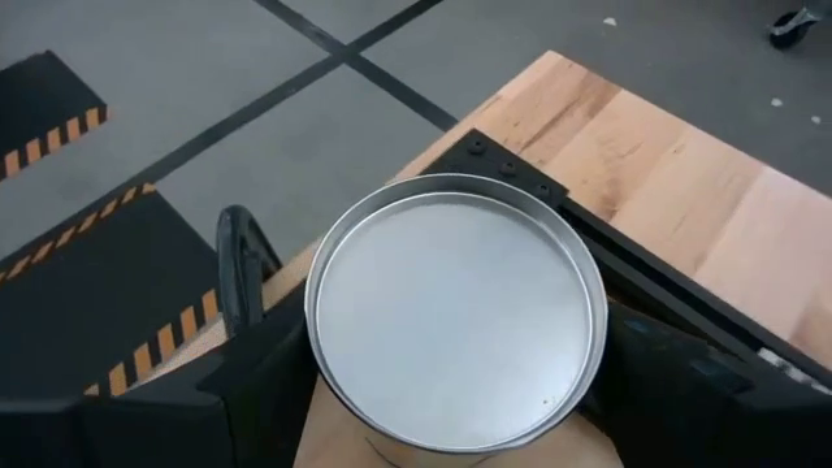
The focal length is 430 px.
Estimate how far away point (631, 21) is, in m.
1.265
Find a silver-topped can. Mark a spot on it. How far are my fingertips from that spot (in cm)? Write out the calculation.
Where the fingertips would meet: pixel (455, 309), depth ≈ 10.9 cm
Silver-topped can: pixel (455, 319), depth ≈ 9.3 cm
Ahead = object depth − fingertip depth = 9.3 − 10.9 = -1.6 cm
Right of the fingertips ≈ -0.1 cm
Down from the fingertips ≈ -0.1 cm
Distance = √(ahead² + right² + down²) = √((-1.6)² + (-0.1)² + (-0.1)²) = 1.6 cm
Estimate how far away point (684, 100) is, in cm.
109.4
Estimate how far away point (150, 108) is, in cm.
110.6
